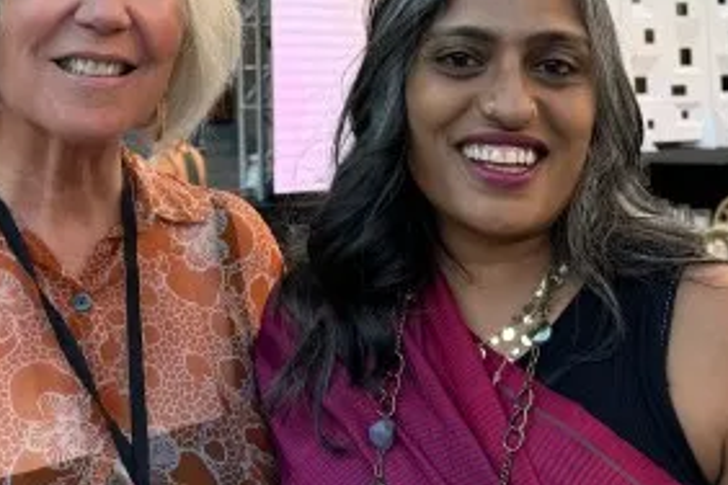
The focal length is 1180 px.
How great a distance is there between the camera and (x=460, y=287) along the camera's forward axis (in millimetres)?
1363

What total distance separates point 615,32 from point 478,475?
0.50m

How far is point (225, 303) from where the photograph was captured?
1.43m

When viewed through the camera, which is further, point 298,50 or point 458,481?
point 298,50

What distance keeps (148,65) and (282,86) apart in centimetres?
673

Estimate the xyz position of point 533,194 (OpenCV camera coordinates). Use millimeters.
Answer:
(180, -52, 1296)

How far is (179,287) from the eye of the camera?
139cm

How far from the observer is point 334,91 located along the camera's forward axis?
8.02 m

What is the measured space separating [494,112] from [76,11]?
453mm

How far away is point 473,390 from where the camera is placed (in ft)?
4.08

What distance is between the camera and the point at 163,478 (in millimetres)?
1269

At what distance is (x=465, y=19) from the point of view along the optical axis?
4.20ft

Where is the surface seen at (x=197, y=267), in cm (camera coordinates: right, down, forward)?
(-20, 3, 142)

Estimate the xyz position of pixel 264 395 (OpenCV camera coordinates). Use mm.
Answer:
(-115, 176, 1360)

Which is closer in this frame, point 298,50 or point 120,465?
point 120,465

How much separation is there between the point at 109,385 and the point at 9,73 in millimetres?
356

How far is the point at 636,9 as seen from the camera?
14260 mm

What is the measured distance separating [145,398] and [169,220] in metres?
0.24

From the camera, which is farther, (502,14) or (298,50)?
(298,50)

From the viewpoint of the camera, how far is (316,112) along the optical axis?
26.7 ft

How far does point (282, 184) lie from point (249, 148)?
134 centimetres
